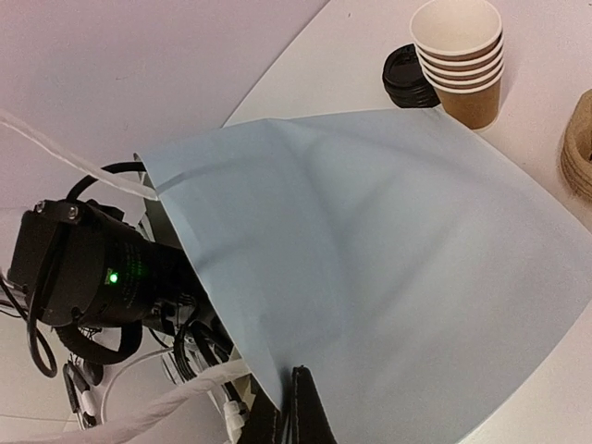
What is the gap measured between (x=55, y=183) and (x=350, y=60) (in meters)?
0.552

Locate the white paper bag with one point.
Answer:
[370,240]

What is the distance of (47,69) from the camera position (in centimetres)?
35.5

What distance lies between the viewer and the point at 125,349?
157 mm

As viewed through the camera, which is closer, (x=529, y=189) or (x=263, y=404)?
(x=263, y=404)

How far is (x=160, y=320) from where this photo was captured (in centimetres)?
16.9

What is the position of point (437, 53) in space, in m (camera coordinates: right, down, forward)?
(0.124, -0.142, 0.220)

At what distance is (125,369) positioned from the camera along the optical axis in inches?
20.87

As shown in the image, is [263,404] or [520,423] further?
[520,423]

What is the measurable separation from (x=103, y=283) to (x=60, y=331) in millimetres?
49

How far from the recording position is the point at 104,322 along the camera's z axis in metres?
0.123

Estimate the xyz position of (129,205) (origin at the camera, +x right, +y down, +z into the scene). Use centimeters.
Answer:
(-31.6, -3.3, 57.7)

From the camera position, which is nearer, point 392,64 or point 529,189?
point 529,189

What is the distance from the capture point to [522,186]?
26.1 centimetres

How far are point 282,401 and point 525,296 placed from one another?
259 millimetres

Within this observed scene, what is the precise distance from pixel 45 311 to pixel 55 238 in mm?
31

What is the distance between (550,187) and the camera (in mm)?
251

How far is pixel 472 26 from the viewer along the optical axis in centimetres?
23.3
